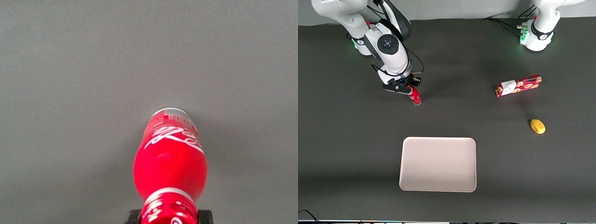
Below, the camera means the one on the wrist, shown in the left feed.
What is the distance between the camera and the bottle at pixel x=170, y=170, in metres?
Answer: 0.18 m
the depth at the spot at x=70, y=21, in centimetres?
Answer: 30 cm
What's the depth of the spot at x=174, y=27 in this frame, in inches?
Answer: 12 in
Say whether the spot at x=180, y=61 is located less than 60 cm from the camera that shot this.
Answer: yes
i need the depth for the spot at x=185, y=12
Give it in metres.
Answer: 0.29 m
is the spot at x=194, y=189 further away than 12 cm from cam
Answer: yes
